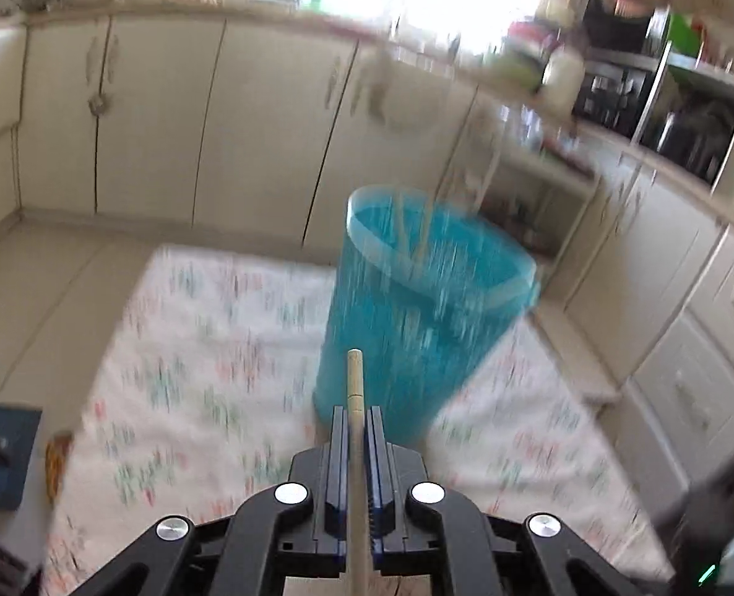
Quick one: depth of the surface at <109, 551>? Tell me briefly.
Somewhere near 144 mm.
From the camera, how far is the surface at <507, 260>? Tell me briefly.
Around 264 mm.
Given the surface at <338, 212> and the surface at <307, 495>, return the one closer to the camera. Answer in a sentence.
The closer one is the surface at <307, 495>.
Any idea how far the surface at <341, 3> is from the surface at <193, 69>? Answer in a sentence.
They're about 775 mm apart.
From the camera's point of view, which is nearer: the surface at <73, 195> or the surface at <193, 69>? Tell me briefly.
Closer: the surface at <193, 69>
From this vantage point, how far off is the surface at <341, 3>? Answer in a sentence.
The surface at <341, 3> sits about 1213 mm away.
